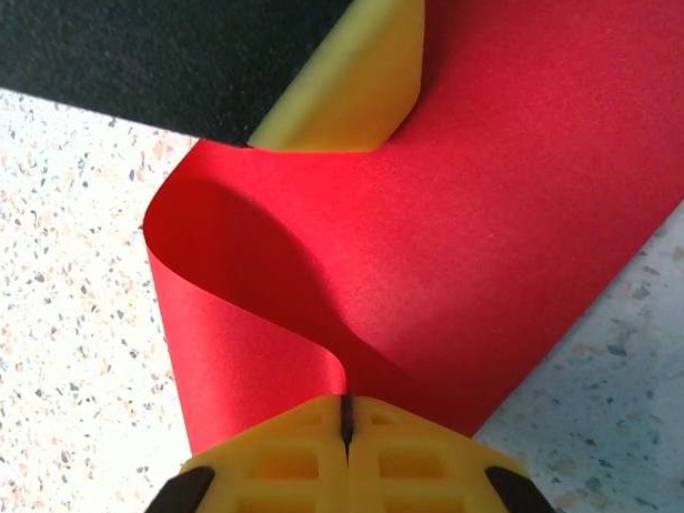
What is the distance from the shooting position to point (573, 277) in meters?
0.08

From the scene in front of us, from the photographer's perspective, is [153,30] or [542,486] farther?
[542,486]

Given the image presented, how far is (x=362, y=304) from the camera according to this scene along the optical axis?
3.93 inches

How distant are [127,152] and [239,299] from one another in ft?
0.18

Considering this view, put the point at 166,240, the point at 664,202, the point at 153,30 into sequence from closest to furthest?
the point at 153,30, the point at 664,202, the point at 166,240

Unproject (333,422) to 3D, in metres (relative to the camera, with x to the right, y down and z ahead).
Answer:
(-0.001, 0.029, 0.077)

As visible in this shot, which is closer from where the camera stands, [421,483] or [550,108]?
[421,483]

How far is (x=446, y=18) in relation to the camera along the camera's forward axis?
3.50 inches

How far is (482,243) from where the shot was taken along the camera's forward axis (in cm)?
8.9

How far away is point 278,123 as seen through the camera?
0.06m

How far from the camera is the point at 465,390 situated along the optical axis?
0.09 metres

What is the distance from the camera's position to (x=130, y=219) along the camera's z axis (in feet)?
0.41

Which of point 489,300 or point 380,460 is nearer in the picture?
point 380,460

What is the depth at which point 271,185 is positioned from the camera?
107 mm

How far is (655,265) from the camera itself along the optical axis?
3.13 inches

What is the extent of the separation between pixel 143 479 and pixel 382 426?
9.5cm

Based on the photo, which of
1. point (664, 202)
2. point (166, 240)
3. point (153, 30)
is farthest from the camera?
point (166, 240)

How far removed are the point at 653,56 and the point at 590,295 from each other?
44mm

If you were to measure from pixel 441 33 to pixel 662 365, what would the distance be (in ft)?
0.26

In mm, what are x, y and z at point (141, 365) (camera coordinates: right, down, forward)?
(-60, 33, 128)

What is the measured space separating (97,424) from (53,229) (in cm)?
6.4

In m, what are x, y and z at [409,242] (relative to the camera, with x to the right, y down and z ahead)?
(0.015, -0.003, 0.095)

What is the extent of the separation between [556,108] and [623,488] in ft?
0.25
